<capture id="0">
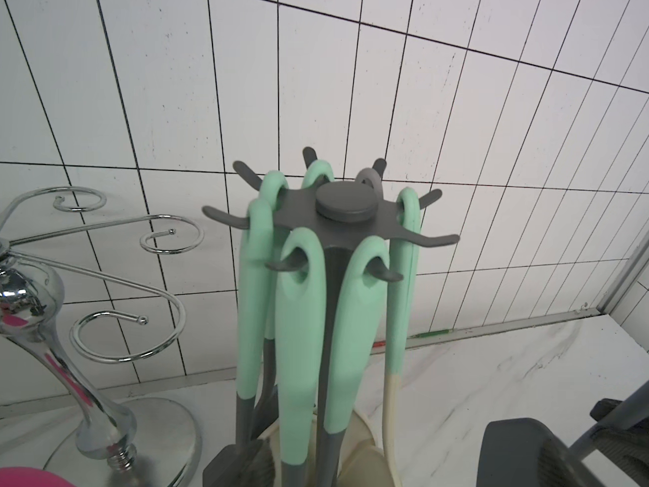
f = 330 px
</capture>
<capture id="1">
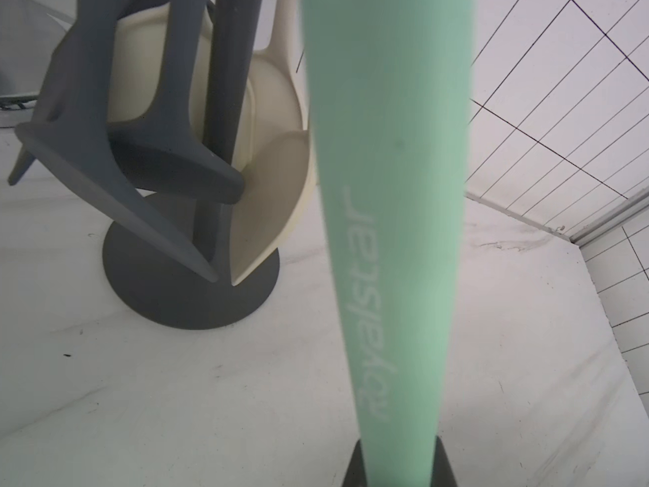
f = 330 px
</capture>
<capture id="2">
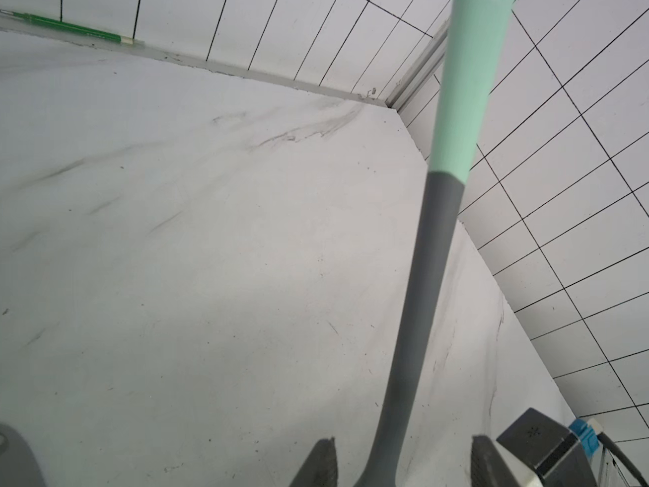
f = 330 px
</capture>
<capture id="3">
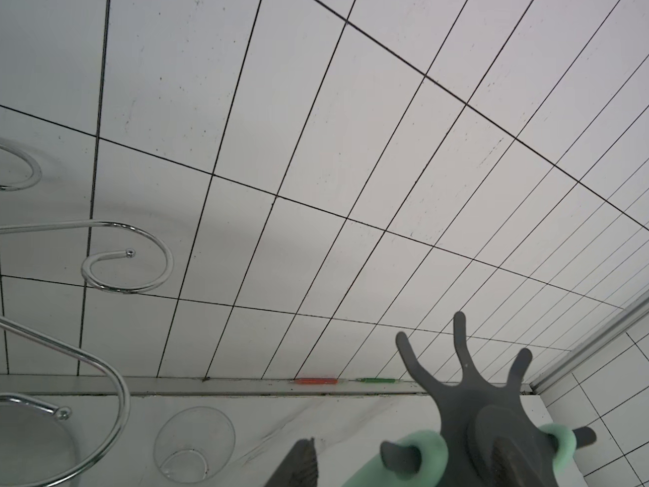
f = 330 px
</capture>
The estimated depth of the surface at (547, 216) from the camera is 41 centimeters.
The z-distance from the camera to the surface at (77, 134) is 33 centimeters.
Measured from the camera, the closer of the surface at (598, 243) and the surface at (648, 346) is the surface at (598, 243).
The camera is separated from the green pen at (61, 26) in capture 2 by 37 centimeters.
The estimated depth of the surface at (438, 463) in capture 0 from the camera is 42 centimeters.
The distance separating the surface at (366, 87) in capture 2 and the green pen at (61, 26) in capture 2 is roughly 41 centimeters.
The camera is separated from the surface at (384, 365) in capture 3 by 60 centimeters.
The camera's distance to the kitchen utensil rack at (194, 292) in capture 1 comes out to 32 centimeters.
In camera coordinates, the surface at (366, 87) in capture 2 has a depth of 63 centimeters.
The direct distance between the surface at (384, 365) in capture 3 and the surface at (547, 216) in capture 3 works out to 37 centimeters.
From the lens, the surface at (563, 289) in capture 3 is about 53 centimeters away.
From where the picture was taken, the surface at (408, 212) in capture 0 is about 15 centimeters away.
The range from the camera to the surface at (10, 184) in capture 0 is 42 centimeters.
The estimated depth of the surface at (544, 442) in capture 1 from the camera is 38 centimeters.
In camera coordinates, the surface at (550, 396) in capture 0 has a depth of 51 centimeters.
